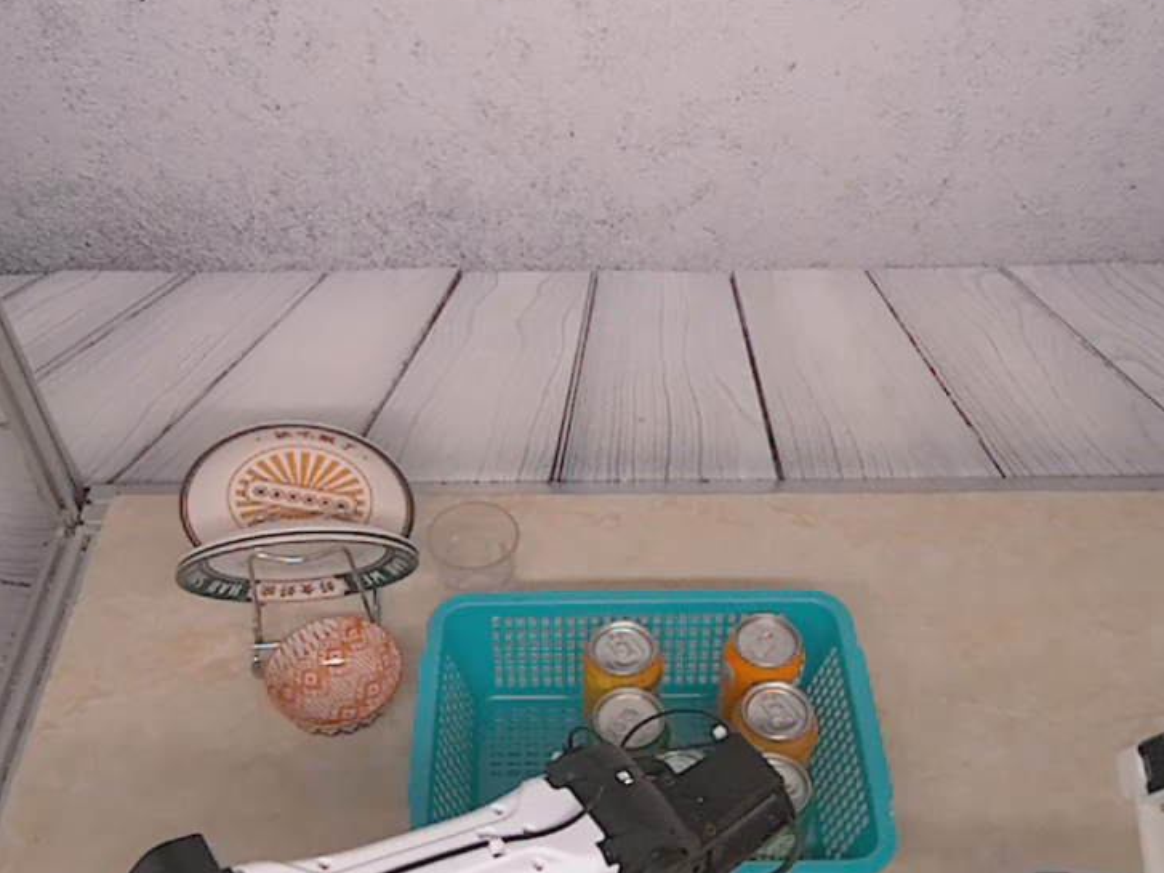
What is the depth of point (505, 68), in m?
0.94
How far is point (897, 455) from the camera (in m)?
1.25
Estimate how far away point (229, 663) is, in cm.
110.0
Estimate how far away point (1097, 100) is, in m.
0.96
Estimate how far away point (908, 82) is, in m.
0.95
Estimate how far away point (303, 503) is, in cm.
106.0
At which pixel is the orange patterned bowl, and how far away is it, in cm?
(333, 676), 107.7 cm
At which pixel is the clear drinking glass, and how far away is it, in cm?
(474, 542), 113.5 cm
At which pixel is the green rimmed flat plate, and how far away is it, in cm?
(284, 564), 100.7 cm
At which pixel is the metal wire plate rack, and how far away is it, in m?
(252, 579), 1.027 m
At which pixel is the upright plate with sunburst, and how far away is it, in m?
(271, 474), 1.031 m
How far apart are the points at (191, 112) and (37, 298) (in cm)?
25.3
